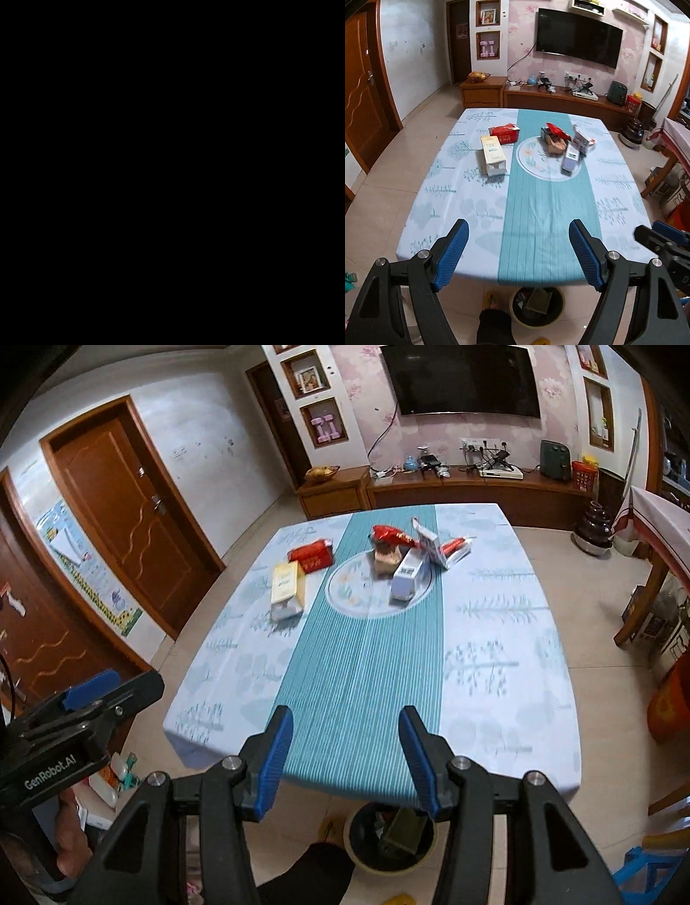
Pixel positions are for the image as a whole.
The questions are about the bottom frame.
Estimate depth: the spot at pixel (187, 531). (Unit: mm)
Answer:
Depth: 1973 millimeters.
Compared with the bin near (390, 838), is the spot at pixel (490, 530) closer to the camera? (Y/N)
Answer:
Y
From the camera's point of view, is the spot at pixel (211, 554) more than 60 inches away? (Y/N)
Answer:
Y
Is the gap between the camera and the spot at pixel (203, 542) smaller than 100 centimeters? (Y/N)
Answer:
N
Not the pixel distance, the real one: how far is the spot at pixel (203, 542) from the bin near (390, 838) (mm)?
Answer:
~2462 millimeters
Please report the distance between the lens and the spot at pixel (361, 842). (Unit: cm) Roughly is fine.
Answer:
Looks like 57 centimeters.
